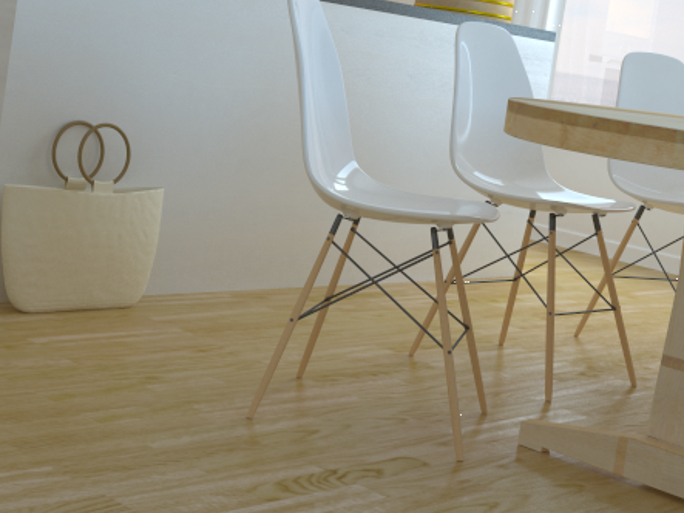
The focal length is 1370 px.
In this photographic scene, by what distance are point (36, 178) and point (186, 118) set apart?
1.69 ft

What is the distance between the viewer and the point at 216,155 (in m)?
4.03

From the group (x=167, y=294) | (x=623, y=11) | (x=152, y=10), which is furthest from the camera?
(x=623, y=11)

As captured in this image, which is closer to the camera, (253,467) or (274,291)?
(253,467)

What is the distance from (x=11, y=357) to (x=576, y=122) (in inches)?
55.8

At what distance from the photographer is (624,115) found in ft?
8.81

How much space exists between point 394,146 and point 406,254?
40 cm

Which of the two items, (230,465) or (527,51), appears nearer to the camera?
(230,465)

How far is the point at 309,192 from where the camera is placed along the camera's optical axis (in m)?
4.35

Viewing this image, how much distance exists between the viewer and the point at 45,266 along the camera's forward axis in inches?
138

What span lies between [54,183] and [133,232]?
0.24m

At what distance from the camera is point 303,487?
2487 millimetres

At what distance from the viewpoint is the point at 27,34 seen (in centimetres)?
347

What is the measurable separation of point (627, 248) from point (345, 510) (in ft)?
13.1

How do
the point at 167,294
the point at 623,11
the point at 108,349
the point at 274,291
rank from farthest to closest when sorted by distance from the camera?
the point at 623,11
the point at 274,291
the point at 167,294
the point at 108,349

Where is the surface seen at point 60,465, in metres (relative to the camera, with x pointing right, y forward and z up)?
(-0.48, 2.42, -0.35)

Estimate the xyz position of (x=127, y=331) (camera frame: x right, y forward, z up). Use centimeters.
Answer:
(-54, 348, -18)

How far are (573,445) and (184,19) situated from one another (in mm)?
1701

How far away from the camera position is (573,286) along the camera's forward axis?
5234 millimetres

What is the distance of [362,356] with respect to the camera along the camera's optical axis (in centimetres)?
357

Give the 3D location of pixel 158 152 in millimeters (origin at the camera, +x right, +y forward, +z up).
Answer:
(-518, 3862, 295)

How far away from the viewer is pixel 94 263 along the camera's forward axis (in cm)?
360

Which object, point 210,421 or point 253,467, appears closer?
point 253,467
